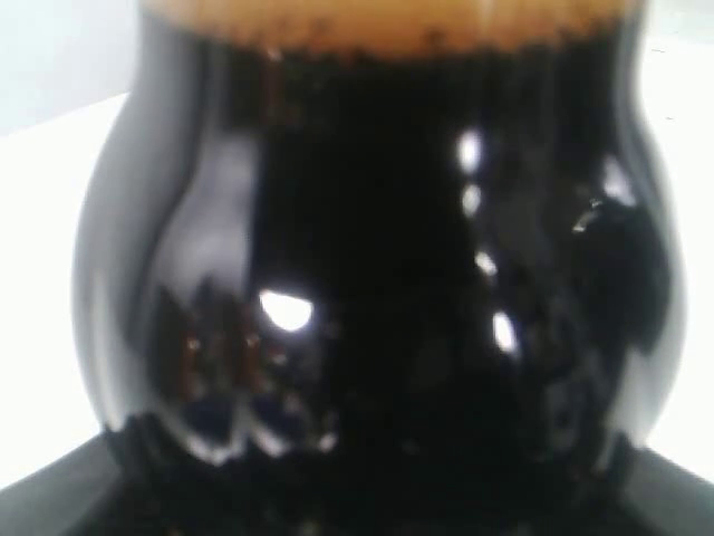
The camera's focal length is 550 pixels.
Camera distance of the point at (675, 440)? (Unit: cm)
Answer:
about 22.1cm
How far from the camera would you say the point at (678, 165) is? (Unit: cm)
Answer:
about 39.4cm
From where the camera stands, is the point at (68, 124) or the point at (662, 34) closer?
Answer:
the point at (68, 124)
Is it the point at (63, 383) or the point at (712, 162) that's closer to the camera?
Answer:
the point at (63, 383)
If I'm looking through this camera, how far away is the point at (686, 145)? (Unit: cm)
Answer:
about 41.5cm
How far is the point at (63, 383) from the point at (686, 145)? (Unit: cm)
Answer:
about 43.6cm
